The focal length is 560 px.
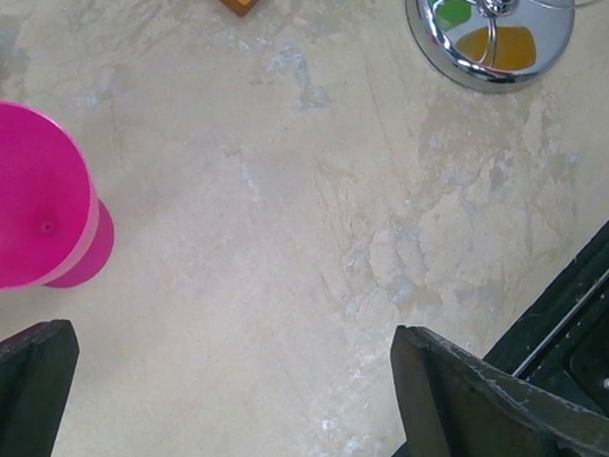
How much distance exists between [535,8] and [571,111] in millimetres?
94

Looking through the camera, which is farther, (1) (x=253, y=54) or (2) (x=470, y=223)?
(2) (x=470, y=223)

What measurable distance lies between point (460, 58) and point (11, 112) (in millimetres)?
350

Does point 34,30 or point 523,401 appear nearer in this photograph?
point 523,401

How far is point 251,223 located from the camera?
1.400 ft

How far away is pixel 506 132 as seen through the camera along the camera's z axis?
489mm

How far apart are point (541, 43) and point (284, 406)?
0.362 metres

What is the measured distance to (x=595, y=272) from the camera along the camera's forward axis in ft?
1.620

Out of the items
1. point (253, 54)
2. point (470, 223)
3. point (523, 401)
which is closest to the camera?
point (523, 401)

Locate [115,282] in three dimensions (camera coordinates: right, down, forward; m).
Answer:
(-0.138, 0.039, 0.397)

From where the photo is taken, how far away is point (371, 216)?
1.479 feet

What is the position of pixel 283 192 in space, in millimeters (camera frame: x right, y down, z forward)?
(-17, -28, 436)

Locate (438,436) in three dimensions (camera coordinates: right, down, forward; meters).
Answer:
(0.027, 0.042, 0.113)

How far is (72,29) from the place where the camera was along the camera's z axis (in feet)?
1.347

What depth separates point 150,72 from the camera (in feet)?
1.382

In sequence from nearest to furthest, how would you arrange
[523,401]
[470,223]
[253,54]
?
[523,401], [253,54], [470,223]

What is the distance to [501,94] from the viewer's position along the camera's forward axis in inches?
19.36

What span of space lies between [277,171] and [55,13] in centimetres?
20.4

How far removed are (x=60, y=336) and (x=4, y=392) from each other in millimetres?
31

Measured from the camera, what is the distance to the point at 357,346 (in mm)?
436

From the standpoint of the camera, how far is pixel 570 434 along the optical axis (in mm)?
78

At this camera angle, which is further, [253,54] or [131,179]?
[253,54]

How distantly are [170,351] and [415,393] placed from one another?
303mm
